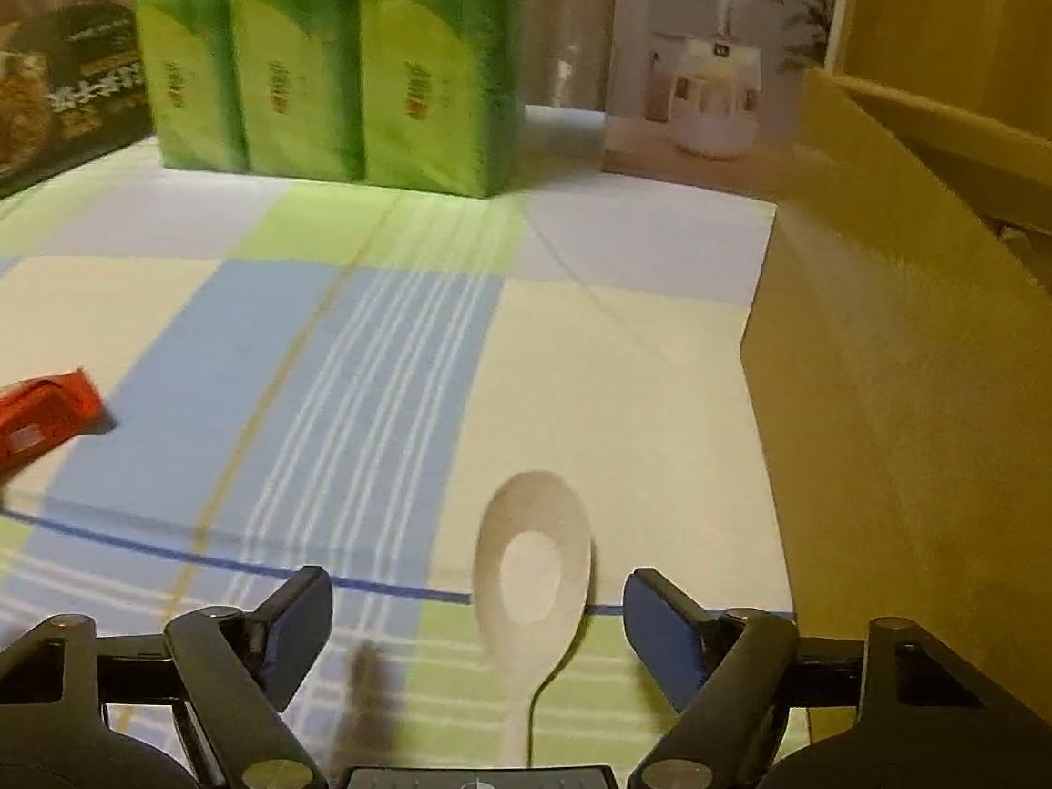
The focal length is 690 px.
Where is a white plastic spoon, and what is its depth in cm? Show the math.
Position in the image: (531, 558)
Opposite edges: (476, 617), (579, 622)
Span in pixels = √((579 - 476)² + (622 - 617)²) = 103 px
Physical span ≈ 2.9 cm
Distance from the camera = focal length × physical span / span in pixels = 690 × 2.9 / 103 = 19.4 cm
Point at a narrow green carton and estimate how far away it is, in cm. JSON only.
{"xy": [298, 68], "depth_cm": 35.3}
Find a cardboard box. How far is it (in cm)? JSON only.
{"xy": [1002, 484], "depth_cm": 9.0}
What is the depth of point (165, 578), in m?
0.192
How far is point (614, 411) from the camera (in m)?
0.252
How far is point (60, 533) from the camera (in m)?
0.201
